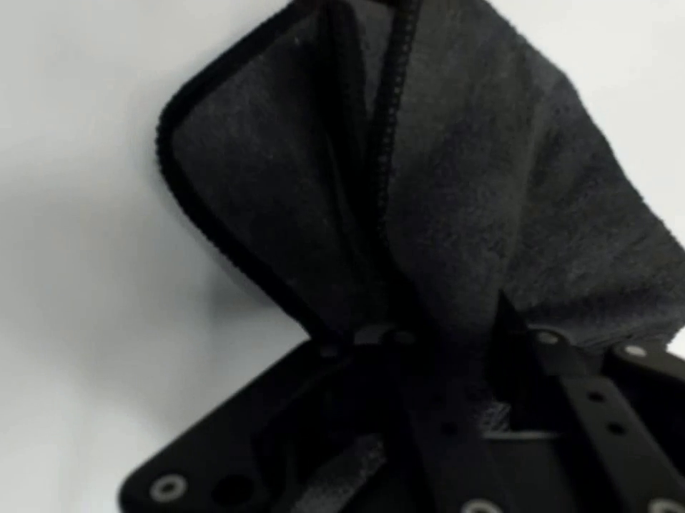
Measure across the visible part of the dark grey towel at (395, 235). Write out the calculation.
Actual size ≈ 10.8 cm
Opposite edges: (290, 314), (578, 99)
Size in pixels = √((578 − 290)² + (314 − 99)²) = 359 px
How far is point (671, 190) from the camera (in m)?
0.184
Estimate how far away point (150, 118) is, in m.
0.159
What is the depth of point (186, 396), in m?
0.169
